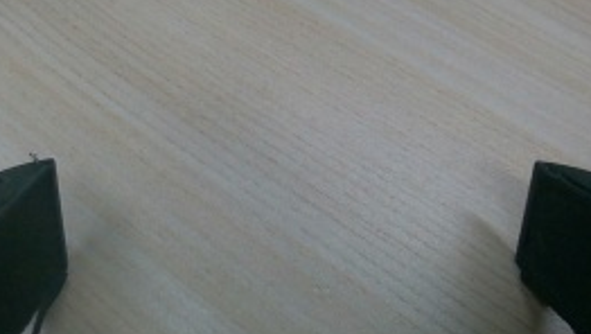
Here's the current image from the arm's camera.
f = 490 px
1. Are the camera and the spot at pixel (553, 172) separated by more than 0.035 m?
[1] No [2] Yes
2
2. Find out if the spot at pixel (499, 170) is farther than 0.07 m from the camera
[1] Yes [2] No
1
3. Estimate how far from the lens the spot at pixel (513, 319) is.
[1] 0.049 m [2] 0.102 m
2
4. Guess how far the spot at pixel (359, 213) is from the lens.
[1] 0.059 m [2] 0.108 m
2
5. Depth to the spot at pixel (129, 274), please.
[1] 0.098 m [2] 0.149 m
1
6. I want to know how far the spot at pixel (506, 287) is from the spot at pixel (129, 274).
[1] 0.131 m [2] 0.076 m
2
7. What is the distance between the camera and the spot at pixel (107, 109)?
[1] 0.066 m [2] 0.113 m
2
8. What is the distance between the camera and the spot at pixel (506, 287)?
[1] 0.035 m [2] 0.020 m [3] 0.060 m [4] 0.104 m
4
